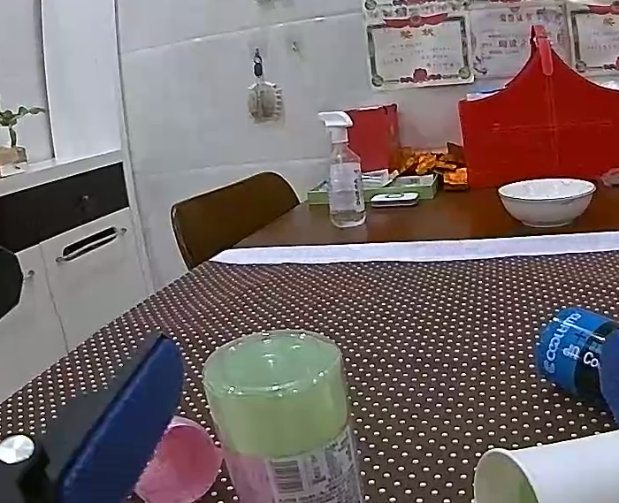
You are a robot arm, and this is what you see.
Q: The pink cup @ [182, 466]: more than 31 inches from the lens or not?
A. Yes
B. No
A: B
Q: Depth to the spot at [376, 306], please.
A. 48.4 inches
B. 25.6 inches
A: B
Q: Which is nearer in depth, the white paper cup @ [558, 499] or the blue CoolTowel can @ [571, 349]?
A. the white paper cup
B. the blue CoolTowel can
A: A
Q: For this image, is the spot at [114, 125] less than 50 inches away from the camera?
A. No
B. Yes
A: A
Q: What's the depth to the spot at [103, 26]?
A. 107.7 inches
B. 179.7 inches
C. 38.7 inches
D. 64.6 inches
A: D
